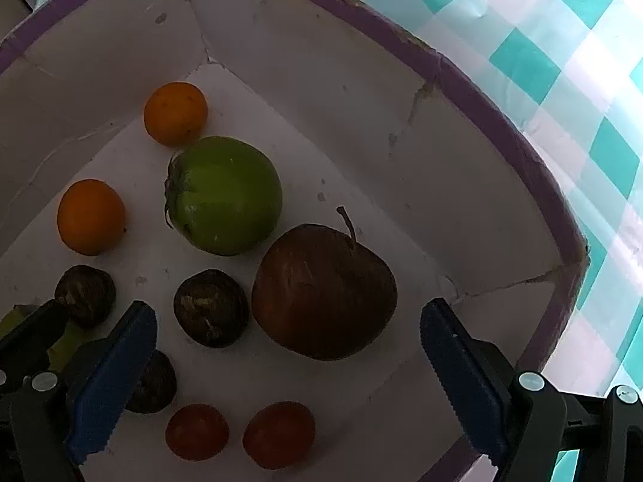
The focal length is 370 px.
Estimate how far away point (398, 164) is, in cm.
18.1
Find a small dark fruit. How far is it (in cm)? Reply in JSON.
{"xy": [212, 311], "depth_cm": 18.7}
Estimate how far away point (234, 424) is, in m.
0.192
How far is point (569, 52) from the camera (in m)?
0.238
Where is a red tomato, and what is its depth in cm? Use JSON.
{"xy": [279, 436], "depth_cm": 16.5}
